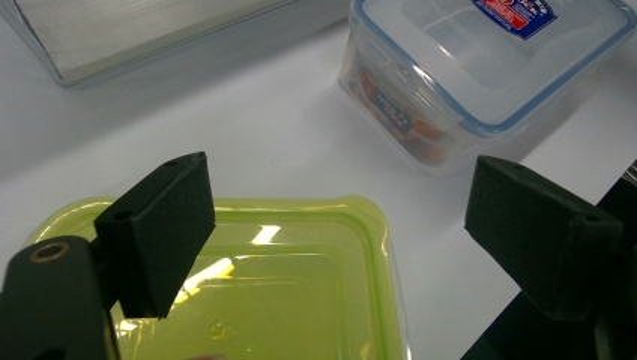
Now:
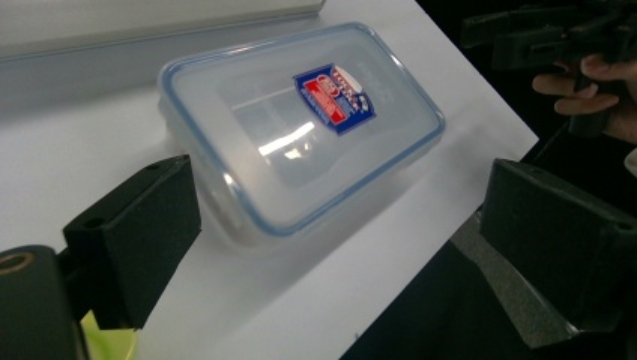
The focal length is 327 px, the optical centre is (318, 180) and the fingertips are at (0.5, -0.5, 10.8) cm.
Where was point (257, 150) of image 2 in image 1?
[453, 60]
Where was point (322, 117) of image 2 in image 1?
[504, 25]
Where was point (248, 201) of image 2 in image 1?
[456, 104]
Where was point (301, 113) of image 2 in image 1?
[484, 23]
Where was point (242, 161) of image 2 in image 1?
[442, 70]
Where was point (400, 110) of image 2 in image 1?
[581, 9]
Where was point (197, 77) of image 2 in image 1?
[383, 2]
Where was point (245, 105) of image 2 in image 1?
[431, 23]
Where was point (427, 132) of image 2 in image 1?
[617, 29]
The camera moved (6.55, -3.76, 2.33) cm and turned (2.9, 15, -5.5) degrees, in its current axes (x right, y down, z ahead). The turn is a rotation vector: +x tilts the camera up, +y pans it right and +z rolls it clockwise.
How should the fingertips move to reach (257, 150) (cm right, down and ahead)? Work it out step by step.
Match in image 1: (453, 60)
Lens distortion: small
With the camera's turn undone = (453, 60) rotated by (-2.9, -15, 5.5) degrees = (368, 95)
Disparity in x = 368 − 257 = 111 px
Pixels from centre = 368 − 318 = 50 px
Depth = (focal length × move right − pixels from centre × move ahead) / disparity = (327 × 6.55 − 50 × 2.33) / 111 = (2141.85 − 116.5) / 111 = 2025.35 / 111 = 18.2 cm
Right of the camera = (x − centre x) × depth / focal length = (257 − 318) × 18.2 / 327 = -3.4 cm
Down from the camera = (y − centre y) × depth / focal length = (150 − 180) × 18.2 / 327 = -1.7 cm
Offset = (right, down, depth) − fingertips = (-3.4, -1.7, 18.2) − (0.5, -0.5, 10.8) = (-3.9, -1.2, 7.4) cm
Between the fingers? no
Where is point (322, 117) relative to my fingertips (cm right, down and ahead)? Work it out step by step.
Match in image 1: (504, 25)
Lens distortion: small
With the camera's turn undone = (504, 25) rotated by (-2.9, -15, 5.5) degrees = (412, 72)
Disparity in x = 412 − 322 = 90 px
Pixels from centre = 412 − 318 = 94 px
Depth = (focal length × move right − pixels from centre × move ahead) / disparity = (327 × 6.55 − 94 × 2.33) / 90 = (2141.85 − 219.02) / 90 = 1922.83 / 90 = 21.4 cm
Right of the camera = (x − centre x) × depth / focal length = (322 − 318) × 21.4 / 327 = 0.3 cm
Down from the camera = (y − centre y) × depth / focal length = (117 − 180) × 21.4 / 327 = -4.1 cm
Offset = (right, down, depth) − fingertips = (0.3, -4.1, 21.4) − (0.5, -0.5, 10.8) = (-0.2, -3.6, 10.6) cm
Between the fingers? no
